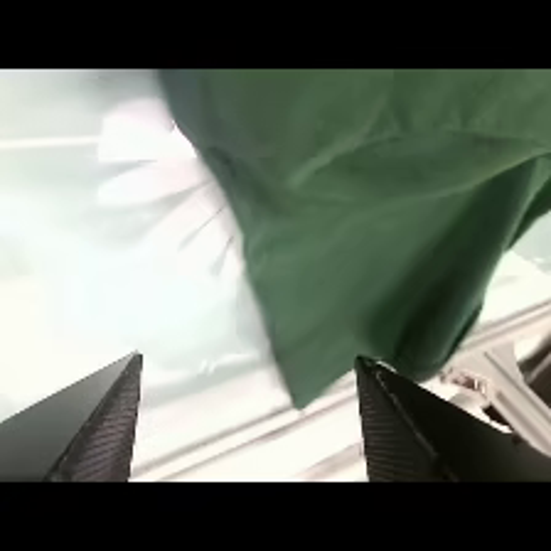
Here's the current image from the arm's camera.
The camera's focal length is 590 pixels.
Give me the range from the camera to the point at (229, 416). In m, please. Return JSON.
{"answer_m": 0.318}
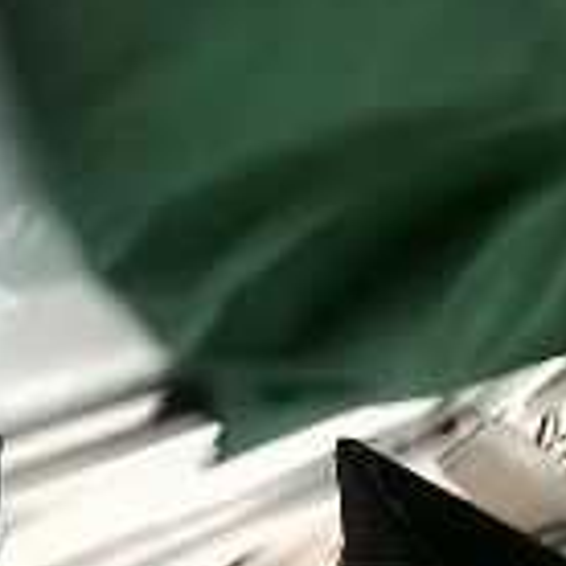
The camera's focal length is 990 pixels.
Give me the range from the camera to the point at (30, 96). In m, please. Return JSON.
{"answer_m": 0.144}
